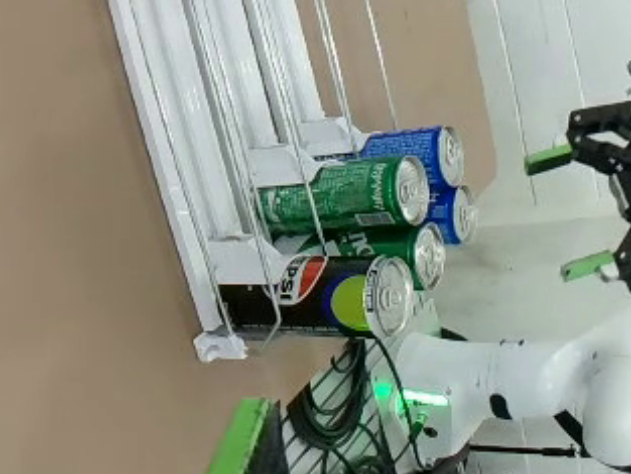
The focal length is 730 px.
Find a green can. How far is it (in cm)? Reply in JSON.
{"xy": [382, 192], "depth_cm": 50.7}
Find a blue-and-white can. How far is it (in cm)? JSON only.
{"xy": [436, 144], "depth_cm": 57.5}
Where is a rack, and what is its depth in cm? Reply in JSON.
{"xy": [234, 122], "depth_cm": 56.0}
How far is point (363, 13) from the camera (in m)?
0.77
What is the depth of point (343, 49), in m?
0.73
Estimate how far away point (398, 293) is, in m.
0.48
